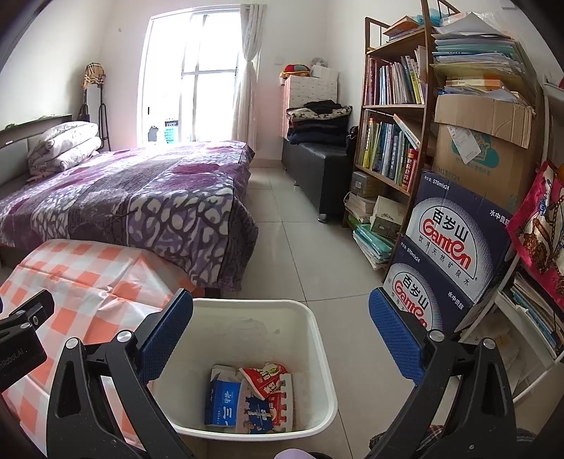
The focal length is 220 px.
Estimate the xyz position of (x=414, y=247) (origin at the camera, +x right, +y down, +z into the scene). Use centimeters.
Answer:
(41.8, 5.2, 59.7)

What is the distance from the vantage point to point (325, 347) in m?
0.541

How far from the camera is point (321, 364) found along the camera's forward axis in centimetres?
24.8

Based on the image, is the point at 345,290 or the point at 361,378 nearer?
the point at 361,378

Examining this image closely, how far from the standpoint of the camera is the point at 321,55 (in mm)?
1861

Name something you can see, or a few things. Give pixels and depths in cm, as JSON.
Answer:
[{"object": "blue carton", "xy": [222, 399], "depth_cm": 32.7}]

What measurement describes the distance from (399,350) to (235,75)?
8.913ft

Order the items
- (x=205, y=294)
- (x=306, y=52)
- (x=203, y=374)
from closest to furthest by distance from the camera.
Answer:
(x=203, y=374) → (x=205, y=294) → (x=306, y=52)

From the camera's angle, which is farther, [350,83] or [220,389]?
[350,83]

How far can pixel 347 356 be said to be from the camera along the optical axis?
0.514 m

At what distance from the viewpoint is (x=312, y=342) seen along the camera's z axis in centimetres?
29.4

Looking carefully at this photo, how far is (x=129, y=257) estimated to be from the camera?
405 millimetres

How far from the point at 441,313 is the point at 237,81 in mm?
2593

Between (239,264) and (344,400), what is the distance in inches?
17.44

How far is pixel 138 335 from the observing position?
6.4cm

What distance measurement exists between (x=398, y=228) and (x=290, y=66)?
1.776m

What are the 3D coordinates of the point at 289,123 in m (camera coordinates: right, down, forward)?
(0.058, -0.893, 1.667)

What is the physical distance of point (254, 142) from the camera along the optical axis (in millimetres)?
2228
